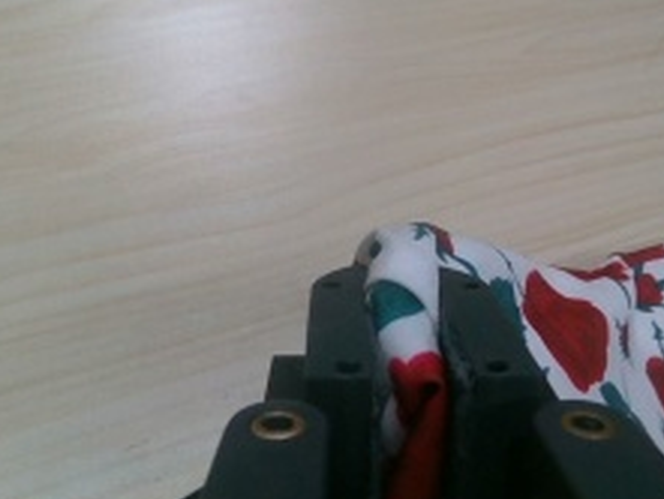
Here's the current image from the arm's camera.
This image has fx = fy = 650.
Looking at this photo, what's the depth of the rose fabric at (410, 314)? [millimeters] About 91 mm.
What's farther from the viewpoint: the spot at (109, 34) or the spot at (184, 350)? I'd go with the spot at (109, 34).
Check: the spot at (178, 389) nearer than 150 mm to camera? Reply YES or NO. NO
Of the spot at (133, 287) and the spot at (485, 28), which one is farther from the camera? The farther one is the spot at (485, 28).
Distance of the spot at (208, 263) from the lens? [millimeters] I'd estimate 217 mm.
